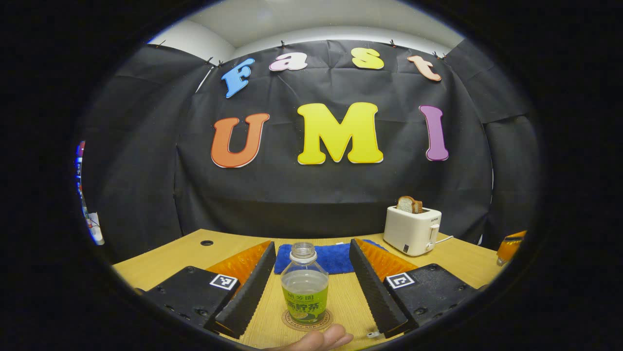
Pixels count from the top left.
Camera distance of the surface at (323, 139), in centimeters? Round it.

I'd estimate 54 centimeters.

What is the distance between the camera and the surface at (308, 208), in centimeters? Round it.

54 centimeters from the camera.

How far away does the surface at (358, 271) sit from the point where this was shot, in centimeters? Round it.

It's 11 centimeters away.

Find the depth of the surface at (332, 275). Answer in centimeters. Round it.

Its depth is about 32 centimeters.

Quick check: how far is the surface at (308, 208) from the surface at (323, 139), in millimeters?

Just about 288 millimeters.

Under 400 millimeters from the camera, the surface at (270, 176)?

No.

